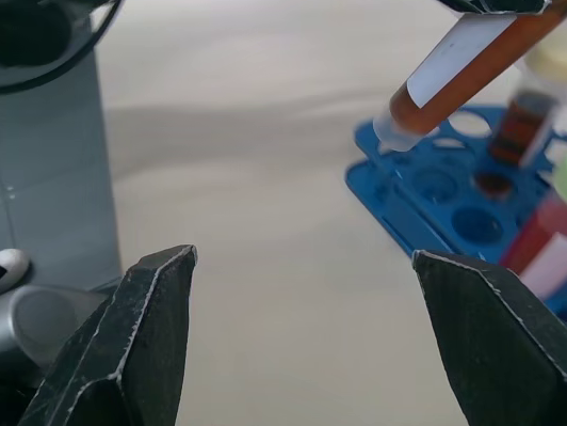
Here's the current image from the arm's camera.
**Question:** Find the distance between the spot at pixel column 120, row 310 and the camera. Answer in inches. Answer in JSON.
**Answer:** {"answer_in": 2.6}

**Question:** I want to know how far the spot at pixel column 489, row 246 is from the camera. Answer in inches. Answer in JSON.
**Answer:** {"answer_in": 8.8}

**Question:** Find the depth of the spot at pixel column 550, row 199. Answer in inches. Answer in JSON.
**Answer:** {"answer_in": 6.6}

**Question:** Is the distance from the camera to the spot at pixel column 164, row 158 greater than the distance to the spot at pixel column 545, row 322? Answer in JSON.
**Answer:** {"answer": true}

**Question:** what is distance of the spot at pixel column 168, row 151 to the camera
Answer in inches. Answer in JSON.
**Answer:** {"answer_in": 12.2}

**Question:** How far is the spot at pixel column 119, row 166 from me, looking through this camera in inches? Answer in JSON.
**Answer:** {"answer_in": 11.8}

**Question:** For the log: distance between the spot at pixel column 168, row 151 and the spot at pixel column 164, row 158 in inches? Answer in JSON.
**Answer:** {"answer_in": 0.3}

